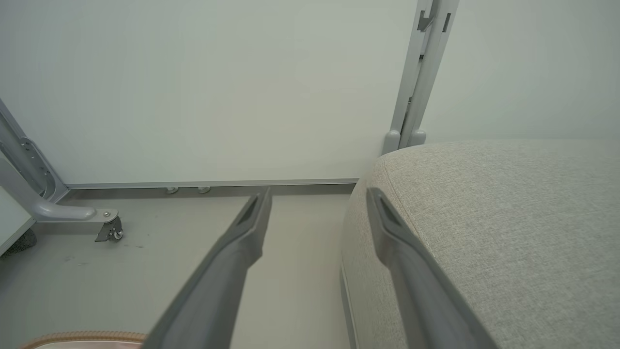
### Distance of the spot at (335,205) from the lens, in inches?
28.4

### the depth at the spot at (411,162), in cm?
32.4

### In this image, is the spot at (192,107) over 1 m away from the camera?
no

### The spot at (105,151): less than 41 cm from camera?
no

